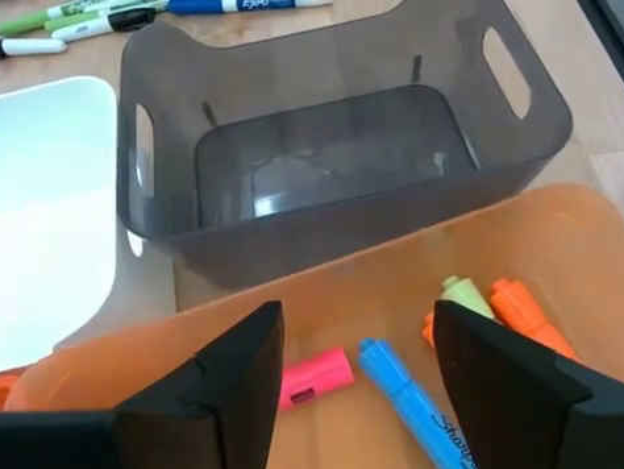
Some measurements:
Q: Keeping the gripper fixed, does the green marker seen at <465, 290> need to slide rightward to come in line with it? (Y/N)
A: N
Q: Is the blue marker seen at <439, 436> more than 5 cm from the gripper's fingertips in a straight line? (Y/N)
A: Y
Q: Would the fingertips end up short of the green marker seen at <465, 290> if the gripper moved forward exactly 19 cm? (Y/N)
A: N
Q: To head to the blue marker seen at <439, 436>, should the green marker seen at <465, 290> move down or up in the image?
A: down
